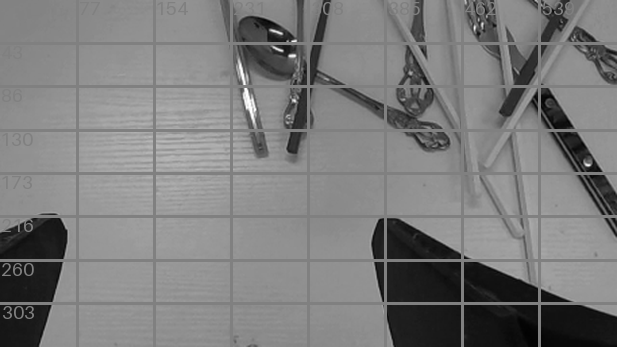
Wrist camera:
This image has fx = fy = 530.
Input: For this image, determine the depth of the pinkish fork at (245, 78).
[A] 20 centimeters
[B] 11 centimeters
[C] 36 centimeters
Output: C
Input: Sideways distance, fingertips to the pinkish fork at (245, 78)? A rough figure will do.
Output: Right: 1 centimeter
